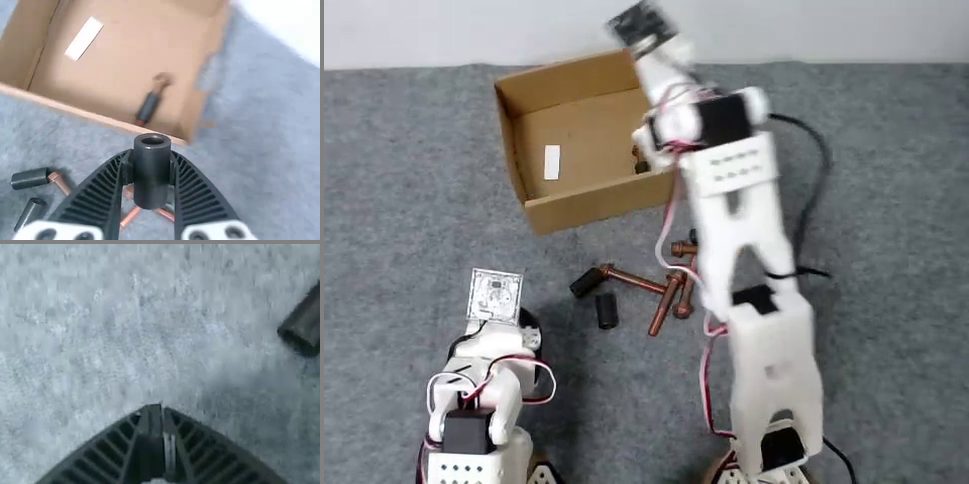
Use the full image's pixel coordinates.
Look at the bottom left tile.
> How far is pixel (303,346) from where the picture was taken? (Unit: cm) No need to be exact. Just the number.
17
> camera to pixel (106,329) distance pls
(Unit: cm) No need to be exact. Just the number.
20
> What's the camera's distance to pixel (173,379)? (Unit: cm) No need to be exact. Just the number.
18
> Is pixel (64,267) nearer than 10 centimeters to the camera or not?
No.
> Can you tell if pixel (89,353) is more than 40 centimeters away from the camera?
No.
